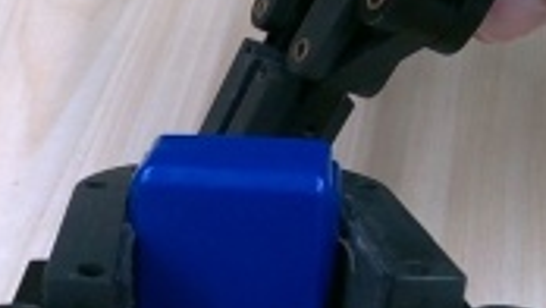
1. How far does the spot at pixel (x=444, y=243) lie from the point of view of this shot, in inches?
8.0 in
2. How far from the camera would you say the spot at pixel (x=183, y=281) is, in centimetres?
8.3 cm
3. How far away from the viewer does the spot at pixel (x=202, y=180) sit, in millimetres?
80 mm
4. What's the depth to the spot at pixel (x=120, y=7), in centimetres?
25.8 cm
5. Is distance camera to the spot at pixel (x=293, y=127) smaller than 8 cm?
No
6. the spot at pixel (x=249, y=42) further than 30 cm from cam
No
